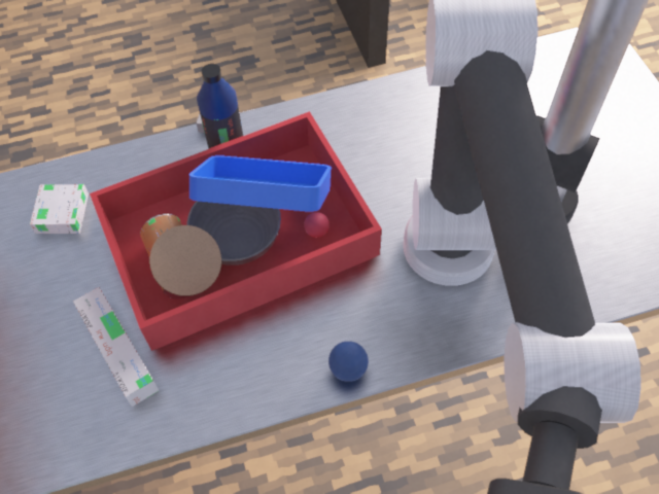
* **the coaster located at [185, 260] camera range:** 110.6 centimetres
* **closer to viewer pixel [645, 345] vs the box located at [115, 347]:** the box located at [115, 347]
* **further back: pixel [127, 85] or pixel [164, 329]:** pixel [127, 85]
